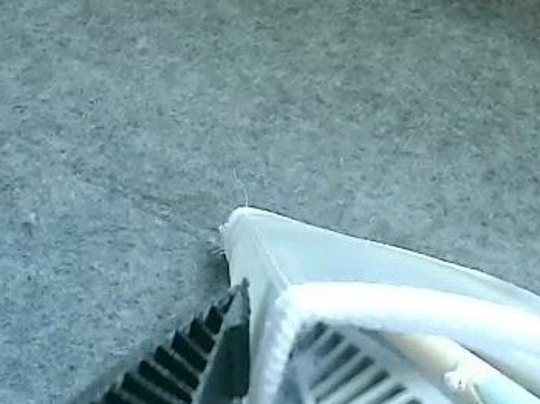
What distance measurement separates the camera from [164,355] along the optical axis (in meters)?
0.11

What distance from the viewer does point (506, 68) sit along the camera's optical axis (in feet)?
1.22

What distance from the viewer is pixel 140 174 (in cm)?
32.2

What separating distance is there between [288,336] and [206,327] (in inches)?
0.75

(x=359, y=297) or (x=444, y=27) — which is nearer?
(x=359, y=297)

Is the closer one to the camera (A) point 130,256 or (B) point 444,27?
(A) point 130,256

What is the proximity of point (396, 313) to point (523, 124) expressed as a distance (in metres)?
0.27

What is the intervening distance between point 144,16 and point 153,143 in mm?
81

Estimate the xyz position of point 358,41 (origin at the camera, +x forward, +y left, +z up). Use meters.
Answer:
(0.372, -0.047, 0.086)

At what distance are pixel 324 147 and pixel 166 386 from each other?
0.787ft

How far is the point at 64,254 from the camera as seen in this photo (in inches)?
11.82

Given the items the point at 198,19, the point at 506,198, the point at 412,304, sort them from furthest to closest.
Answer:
the point at 198,19, the point at 506,198, the point at 412,304

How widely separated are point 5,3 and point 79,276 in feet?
0.53

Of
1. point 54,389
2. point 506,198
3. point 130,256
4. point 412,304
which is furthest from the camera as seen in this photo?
point 506,198

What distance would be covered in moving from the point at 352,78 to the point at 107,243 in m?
0.15

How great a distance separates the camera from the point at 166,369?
112 millimetres

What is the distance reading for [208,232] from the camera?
31.0cm

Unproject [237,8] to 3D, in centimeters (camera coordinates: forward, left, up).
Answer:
(37.7, 1.8, 10.4)

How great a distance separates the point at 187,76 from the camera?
13.86 inches

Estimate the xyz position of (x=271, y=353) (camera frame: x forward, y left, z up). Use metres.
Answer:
(0.117, 0.000, -0.025)

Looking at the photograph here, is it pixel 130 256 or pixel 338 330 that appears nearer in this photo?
pixel 338 330

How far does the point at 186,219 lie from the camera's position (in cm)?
31.3

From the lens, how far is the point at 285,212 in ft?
1.04
